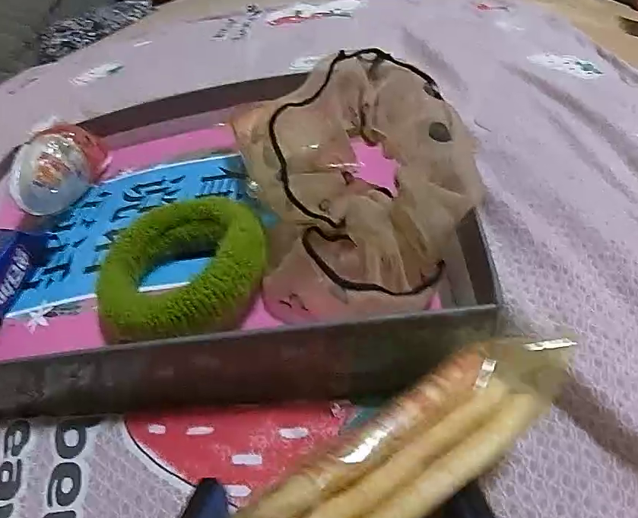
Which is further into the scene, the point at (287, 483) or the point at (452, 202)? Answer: the point at (452, 202)
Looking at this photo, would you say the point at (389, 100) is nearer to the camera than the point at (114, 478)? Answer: no
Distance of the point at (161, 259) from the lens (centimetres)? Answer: 20.6 centimetres
